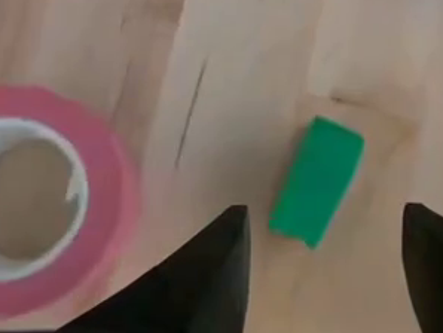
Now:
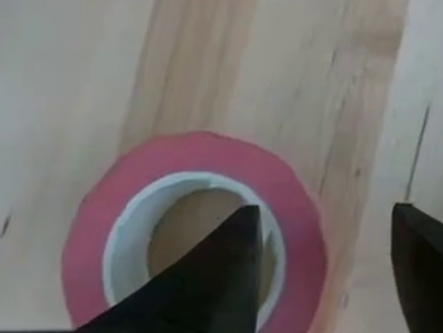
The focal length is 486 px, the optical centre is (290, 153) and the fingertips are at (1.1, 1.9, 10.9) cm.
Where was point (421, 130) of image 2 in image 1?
[197, 83]
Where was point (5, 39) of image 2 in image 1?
out of view
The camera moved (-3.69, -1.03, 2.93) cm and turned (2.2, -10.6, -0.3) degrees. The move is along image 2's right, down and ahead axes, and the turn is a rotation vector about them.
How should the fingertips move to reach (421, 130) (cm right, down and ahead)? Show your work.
In image 1: (197, 83)
Lens distortion: small
Without the rotation = (197, 83) rotated by (-2.2, 10.6, 0.3) degrees = (289, 103)
Shift in x = 289 - 421 = -132 px
Pixels from centre = 289 - 290 = -1 px
Depth = (focal length * move right - pixels from centre * move ahead) / shift = (486 * (-3.69) - (-1) * 2.93) / (-132) = (-1793.34 - (-2.93)) / (-132) = -1790.41 / (-132) = 13.6 cm
Right of the camera = (x - centre x) * depth / focal length = (421 - 290) * 13.6 / 486 = 3.7 cm
Down from the camera = (y - centre y) * depth / focal length = (130 - 153) * 13.6 / 486 = -0.6 cm
Offset = (right, down, depth) - fingertips = (3.7, -0.6, 13.6) - (1.1, 1.9, 10.9) = (2.6, -2.5, 2.7) cm
Between the fingers? no
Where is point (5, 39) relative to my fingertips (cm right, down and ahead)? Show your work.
In image 1: out of view, so can't triangulate
Depth by eye ~ 14.6 cm
Right of the camera ~ -8.7 cm
Down from the camera ~ -3.5 cm
Offset = (right, down, depth) - fingertips = (-8.7, -3.5, 14.6) - (1.1, 1.9, 10.9) = (-9.8, -5.4, 3.7) cm
Between the fingers? no
